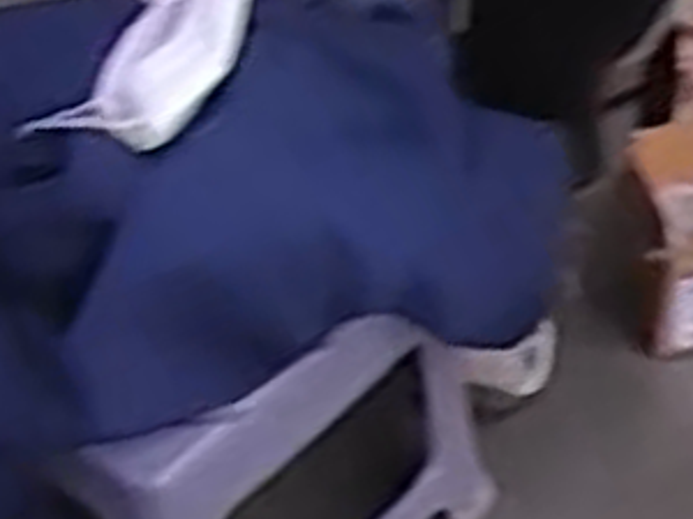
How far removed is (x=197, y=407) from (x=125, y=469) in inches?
1.99

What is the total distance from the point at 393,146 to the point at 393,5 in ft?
0.393

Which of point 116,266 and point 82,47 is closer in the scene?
point 116,266

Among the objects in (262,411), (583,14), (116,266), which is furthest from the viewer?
(583,14)

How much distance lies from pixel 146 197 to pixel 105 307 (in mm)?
69

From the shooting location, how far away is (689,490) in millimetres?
1205

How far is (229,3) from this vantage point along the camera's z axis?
1025 millimetres

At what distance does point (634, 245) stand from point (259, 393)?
50.8 centimetres

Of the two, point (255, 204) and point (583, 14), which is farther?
point (583, 14)

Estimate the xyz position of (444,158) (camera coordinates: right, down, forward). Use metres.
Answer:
(0.058, -0.060, 1.013)

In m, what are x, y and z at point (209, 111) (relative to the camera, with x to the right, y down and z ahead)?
(-0.077, -0.083, 0.954)

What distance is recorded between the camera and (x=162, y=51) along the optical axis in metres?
0.971

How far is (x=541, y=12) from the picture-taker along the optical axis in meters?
1.138

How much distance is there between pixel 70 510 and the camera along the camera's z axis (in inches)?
37.39

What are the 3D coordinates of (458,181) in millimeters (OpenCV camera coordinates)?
(66, -46, 1007)

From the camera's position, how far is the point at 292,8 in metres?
1.039

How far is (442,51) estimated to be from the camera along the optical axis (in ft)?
3.508

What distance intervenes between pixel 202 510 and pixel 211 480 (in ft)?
0.056

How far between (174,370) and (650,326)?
490mm

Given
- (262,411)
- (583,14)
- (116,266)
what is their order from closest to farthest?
(116,266) < (262,411) < (583,14)

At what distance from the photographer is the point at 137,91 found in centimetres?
94.6

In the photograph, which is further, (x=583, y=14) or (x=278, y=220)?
(x=583, y=14)

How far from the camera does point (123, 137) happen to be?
0.927 meters
